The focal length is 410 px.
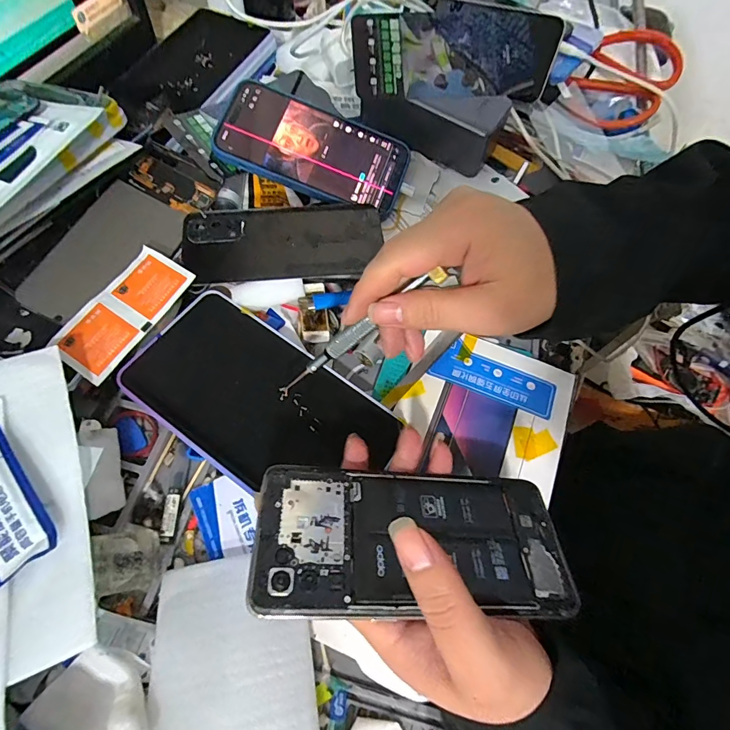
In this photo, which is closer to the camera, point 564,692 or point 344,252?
point 564,692

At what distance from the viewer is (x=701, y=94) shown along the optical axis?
2.538ft

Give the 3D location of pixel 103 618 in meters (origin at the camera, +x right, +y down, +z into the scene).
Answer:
(-0.147, 0.143, 0.230)

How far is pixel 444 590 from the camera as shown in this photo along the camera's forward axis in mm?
164

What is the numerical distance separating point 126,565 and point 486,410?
24.8 cm

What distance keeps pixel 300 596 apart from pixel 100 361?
20.7 cm

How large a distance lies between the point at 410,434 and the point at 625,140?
409mm

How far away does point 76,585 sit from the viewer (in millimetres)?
203

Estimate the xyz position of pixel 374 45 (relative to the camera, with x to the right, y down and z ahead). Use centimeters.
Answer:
(0.8, -27.2, 34.9)

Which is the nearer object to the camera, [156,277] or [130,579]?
[130,579]

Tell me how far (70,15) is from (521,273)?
43.1 centimetres

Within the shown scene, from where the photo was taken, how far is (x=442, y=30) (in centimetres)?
35.1

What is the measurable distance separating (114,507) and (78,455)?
45mm

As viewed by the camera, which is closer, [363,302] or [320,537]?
[320,537]

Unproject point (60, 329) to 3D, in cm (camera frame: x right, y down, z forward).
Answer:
(-21.2, -2.5, 28.5)

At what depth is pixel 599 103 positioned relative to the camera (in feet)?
1.447

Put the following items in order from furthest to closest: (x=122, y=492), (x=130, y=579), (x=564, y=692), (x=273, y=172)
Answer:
(x=273, y=172) > (x=122, y=492) > (x=130, y=579) > (x=564, y=692)

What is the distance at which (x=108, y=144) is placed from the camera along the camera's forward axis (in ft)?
0.987

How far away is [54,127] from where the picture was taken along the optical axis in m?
0.268

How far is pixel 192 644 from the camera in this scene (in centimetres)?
22.0

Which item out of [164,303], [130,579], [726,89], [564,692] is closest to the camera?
[564,692]

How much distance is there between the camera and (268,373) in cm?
29.5

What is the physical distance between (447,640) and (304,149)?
0.365 meters
